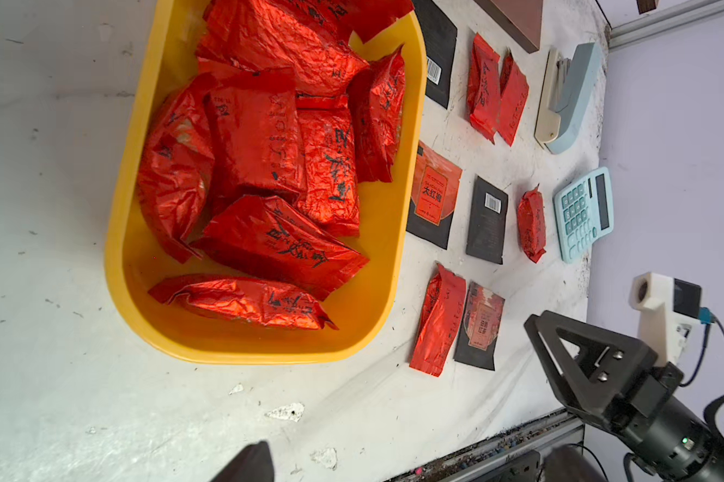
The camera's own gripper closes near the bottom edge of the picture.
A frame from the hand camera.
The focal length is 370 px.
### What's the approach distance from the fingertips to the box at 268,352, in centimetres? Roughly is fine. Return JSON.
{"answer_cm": 10}

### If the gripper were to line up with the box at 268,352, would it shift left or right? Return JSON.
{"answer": "left"}

